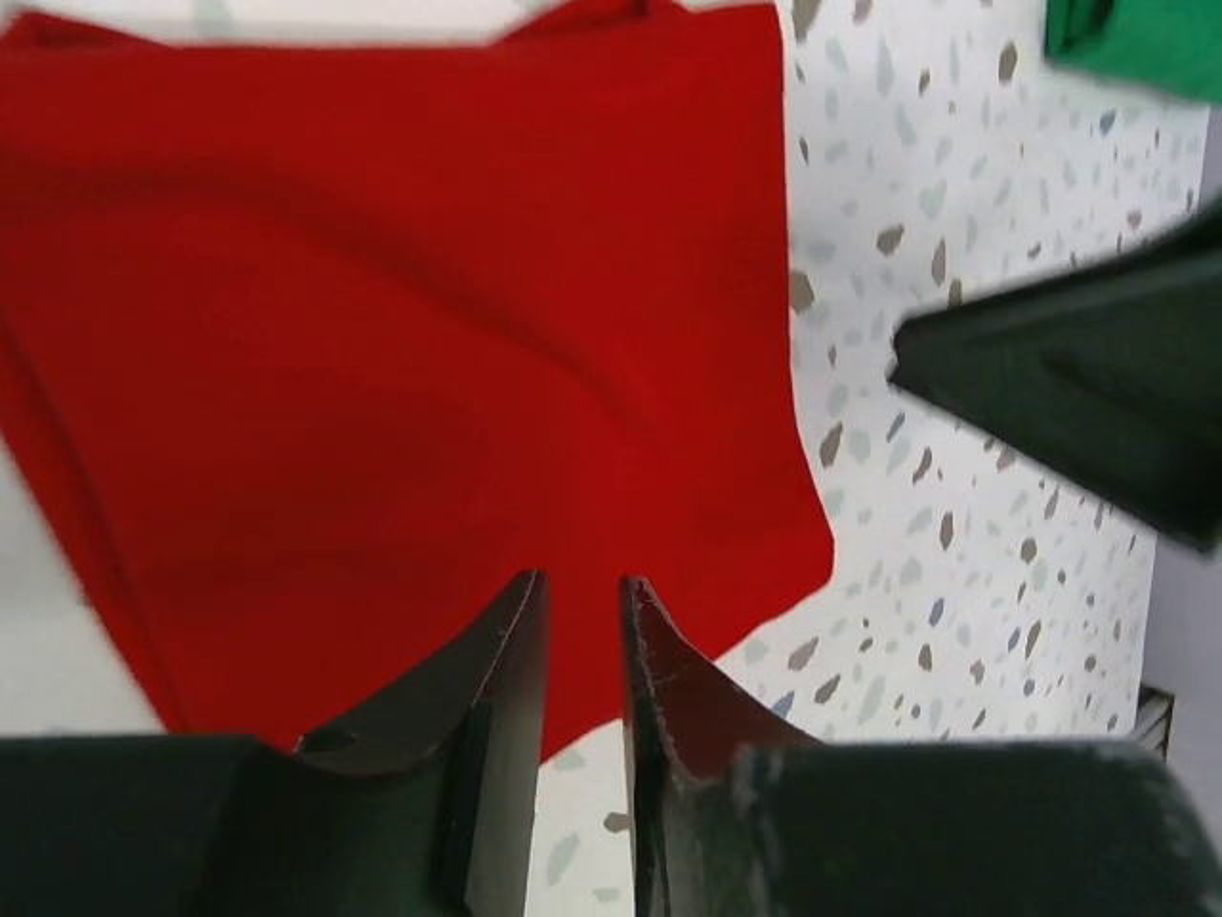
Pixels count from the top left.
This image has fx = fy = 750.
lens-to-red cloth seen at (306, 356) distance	6.9 in
